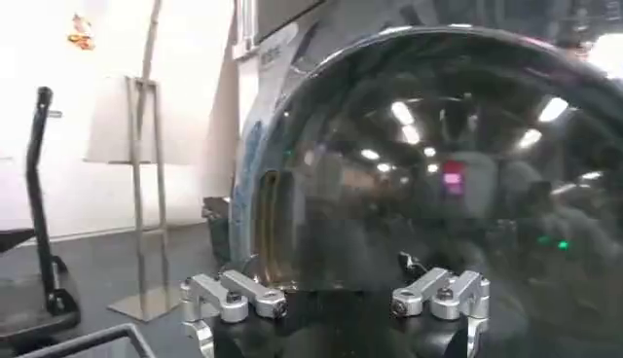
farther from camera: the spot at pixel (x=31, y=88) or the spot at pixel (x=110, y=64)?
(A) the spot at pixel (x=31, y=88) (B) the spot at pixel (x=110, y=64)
A
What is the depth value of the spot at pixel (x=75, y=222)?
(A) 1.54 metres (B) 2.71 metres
B
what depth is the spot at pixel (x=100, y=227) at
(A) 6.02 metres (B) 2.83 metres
B
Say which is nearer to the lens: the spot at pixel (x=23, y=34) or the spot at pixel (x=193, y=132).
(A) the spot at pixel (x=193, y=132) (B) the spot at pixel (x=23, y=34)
A
